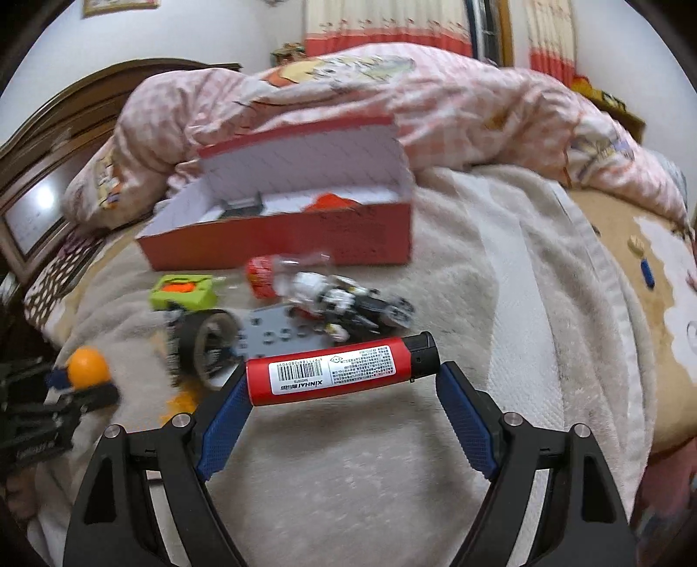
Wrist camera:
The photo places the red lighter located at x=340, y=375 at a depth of 10.1 cm.
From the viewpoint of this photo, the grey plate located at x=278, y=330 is 15.4 cm away.
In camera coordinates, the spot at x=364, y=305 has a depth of 14.0 cm.
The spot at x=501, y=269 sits 18.1 cm from the camera.
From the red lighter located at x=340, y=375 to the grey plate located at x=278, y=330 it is 6.6 cm.
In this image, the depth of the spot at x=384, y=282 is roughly 19.5 cm.
